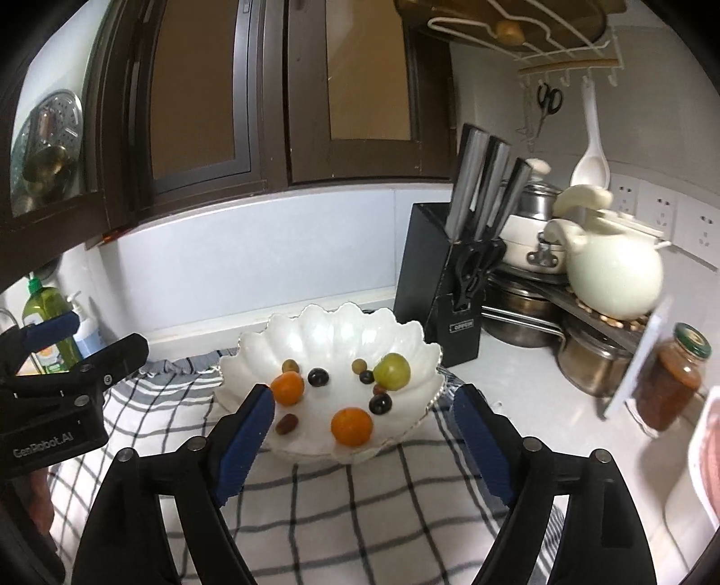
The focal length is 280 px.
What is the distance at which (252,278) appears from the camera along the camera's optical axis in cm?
44.5

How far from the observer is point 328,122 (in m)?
0.42

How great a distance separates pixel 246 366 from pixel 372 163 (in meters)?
0.42

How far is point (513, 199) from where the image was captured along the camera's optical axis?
0.877 ft

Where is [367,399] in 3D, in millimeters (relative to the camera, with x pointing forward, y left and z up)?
(348, -4, -116)

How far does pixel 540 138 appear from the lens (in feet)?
1.17

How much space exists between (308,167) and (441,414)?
1.489 ft

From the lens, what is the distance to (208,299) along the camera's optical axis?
1.419 feet

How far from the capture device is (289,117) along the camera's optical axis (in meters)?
0.39

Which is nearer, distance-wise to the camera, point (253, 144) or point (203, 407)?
point (203, 407)

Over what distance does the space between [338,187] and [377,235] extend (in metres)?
0.11

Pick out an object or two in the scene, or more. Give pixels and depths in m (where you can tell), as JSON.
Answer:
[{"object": "white scalloped bowl", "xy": [333, 322], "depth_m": 0.447}, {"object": "green round fruit", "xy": [393, 371], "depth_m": 0.343}, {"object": "jar", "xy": [670, 383]}, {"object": "white pot", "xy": [617, 279]}, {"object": "black knife block", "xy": [441, 288], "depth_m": 0.349}]

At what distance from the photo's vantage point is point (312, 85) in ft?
1.23

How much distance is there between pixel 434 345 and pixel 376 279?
0.22 m

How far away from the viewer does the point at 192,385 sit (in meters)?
0.37

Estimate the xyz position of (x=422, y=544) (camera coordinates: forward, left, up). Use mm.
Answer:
(180, -52, -211)

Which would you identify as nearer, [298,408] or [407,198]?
[298,408]

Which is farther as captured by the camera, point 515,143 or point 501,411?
point 515,143
